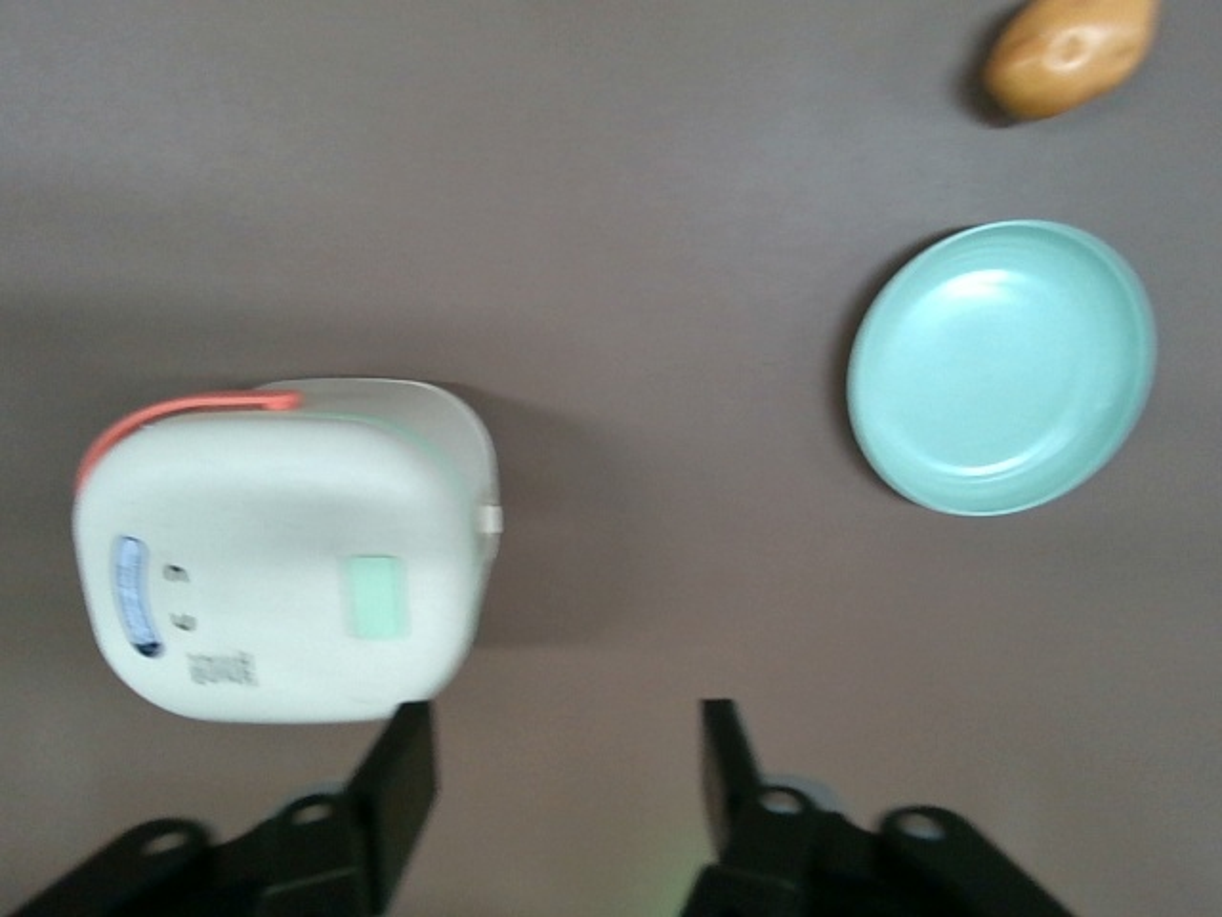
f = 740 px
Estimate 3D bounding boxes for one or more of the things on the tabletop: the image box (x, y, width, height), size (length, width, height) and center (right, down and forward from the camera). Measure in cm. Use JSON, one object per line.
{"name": "turquoise plate", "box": [848, 222, 307, 294], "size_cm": [19.6, 19.6, 2.2], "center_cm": [26.1, -5.9, 49.7]}

